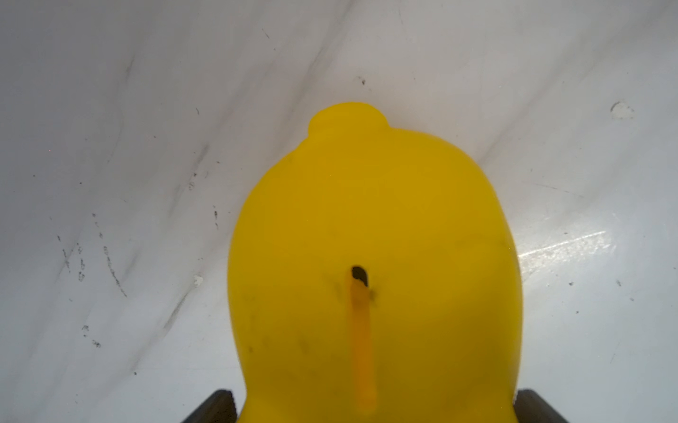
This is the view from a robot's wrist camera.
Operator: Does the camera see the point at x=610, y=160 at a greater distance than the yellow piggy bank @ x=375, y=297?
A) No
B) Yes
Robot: B
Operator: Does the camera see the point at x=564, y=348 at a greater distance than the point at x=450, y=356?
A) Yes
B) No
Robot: A
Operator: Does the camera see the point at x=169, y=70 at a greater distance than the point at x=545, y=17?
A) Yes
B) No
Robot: A
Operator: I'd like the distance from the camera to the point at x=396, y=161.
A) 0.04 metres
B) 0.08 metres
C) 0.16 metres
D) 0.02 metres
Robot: B
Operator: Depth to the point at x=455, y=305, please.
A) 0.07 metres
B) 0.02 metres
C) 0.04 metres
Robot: A
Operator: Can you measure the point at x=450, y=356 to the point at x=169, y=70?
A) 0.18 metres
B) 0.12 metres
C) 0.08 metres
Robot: A
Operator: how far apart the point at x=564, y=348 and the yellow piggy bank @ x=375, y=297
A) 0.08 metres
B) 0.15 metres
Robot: B
